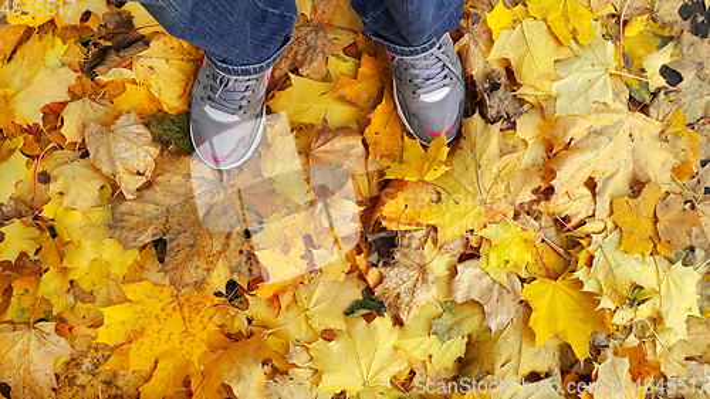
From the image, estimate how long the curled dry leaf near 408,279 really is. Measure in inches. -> I'd guess 4.9 in.
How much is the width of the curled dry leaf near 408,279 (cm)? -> That'd be about 7.5 cm.
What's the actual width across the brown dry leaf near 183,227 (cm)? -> Close to 19.1 cm.
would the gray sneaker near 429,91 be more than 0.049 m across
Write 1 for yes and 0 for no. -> 1
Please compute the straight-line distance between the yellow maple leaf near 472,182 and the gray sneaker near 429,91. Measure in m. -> ~0.136 m
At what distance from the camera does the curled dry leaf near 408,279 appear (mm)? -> Around 661 mm.
